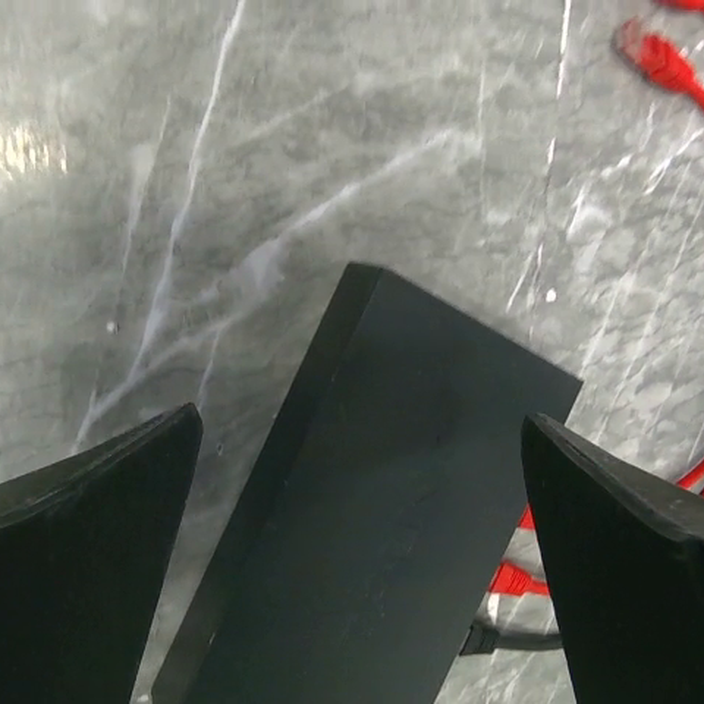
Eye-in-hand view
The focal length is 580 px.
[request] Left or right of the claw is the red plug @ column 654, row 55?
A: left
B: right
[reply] B: right
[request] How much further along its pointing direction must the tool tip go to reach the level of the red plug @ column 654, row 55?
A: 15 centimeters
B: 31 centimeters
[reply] A: 15 centimeters
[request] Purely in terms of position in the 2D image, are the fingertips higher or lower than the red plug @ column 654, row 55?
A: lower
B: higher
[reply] A: lower
